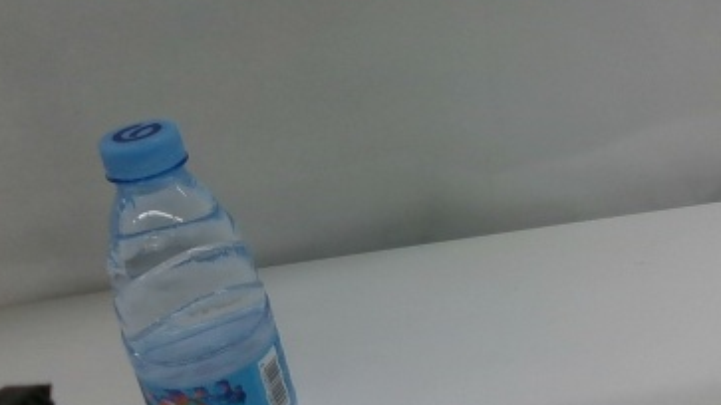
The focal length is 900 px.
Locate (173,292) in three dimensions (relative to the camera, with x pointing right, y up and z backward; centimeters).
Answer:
(-7.6, -3.7, -36.8)

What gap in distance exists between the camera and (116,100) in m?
0.562

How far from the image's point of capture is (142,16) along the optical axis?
0.540m

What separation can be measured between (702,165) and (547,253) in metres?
0.140

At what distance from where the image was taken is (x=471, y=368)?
18.07 inches

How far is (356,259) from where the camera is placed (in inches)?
23.26

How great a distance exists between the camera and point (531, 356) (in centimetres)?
45.9

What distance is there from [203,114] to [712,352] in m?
0.329

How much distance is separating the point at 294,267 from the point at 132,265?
233 mm

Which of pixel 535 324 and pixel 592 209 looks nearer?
pixel 535 324

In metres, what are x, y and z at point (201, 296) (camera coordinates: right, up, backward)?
(-0.065, -0.039, -0.371)

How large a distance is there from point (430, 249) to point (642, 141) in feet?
0.525

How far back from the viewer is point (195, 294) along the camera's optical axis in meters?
0.370

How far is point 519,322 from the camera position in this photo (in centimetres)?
48.8

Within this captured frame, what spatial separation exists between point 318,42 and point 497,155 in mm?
140

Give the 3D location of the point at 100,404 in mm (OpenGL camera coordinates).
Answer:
(-141, -109, -491)

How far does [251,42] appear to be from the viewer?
0.550 metres

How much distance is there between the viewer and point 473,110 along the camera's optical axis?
1.889 ft

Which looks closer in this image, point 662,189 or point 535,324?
point 535,324

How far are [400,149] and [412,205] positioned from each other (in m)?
0.042
